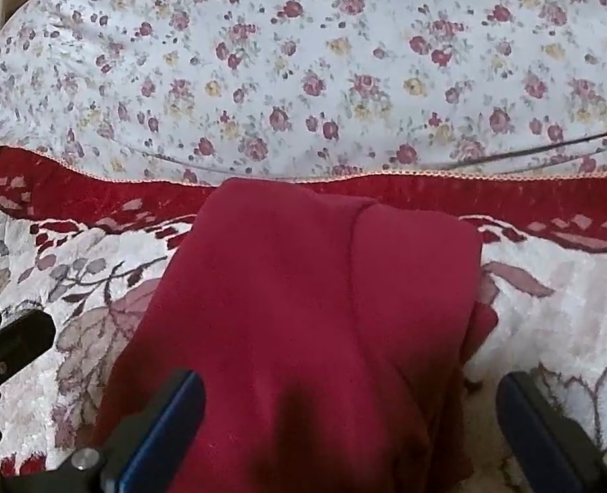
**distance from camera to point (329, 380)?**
172 millimeters from the camera.

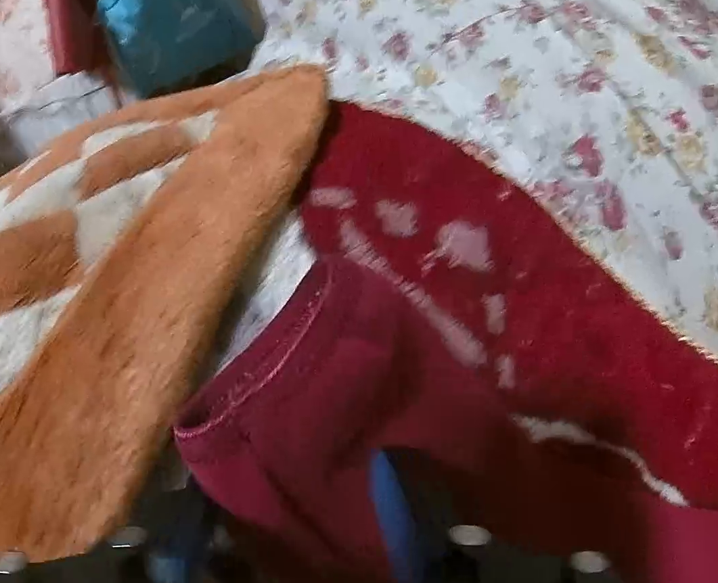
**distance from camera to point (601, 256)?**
223 millimeters from the camera.

